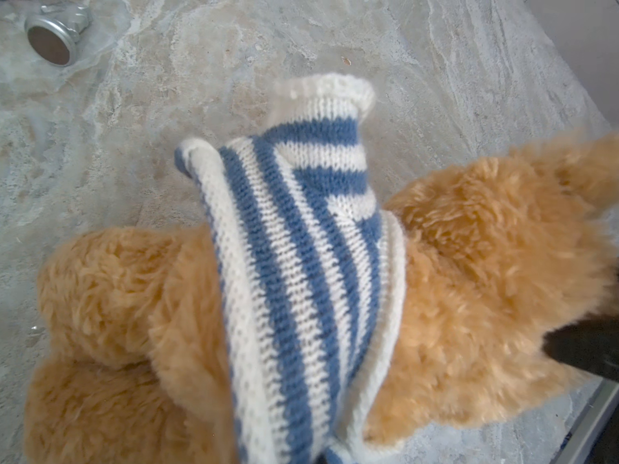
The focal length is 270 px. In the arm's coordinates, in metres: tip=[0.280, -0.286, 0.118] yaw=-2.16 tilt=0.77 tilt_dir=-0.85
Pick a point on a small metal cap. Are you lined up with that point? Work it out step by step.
Small metal cap: at (48, 39)
Going straight down, the gripper lands at: (242, 379)
Gap right in the image ≈ -0.146 m
Gap up in the image ≈ 0.216 m
Image right, in the arm's axes = (cos(yaw), sin(yaw)) = (cos(-2.16), sin(-2.16)) = (-0.556, -0.831)
Image up, in the arm's axes = (-sin(yaw), cos(yaw)) = (0.831, -0.556)
Move = gap right × image right + gap up × image up = -0.146 × (-0.556, -0.831) + 0.216 × (0.831, -0.556) = (0.261, 0.001) m
New position = tip + move = (0.280, -0.286) + (0.261, 0.001) = (0.541, -0.285) m
Distance to move = √(0.261² + 0.001²) = 0.261 m
Lined up (within 0.02 m)? 0.261 ≥ 0.02, so no
